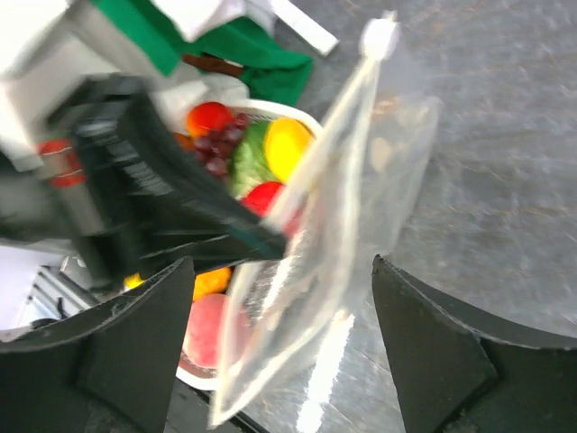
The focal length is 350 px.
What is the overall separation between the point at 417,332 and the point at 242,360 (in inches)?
5.99

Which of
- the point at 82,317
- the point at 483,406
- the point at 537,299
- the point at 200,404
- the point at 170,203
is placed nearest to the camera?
the point at 483,406

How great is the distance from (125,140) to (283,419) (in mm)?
417

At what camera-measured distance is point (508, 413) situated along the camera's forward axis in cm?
6.1

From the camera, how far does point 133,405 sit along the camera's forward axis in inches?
3.47

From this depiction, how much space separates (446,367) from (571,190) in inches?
14.49

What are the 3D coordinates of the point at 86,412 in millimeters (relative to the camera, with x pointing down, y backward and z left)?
(38, -68, 39)

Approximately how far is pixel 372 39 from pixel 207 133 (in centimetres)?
29.7

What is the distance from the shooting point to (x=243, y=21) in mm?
487

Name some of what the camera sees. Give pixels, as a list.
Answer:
- bag (347, 203)

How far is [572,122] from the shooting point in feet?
1.176

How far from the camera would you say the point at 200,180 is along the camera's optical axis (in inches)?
7.24

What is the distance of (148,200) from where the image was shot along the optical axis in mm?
178

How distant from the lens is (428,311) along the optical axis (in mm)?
89

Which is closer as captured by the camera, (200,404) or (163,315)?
(163,315)

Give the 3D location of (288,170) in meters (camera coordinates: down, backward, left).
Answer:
(-0.049, -0.366, -0.002)

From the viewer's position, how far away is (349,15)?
531 millimetres

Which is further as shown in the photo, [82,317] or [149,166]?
[149,166]
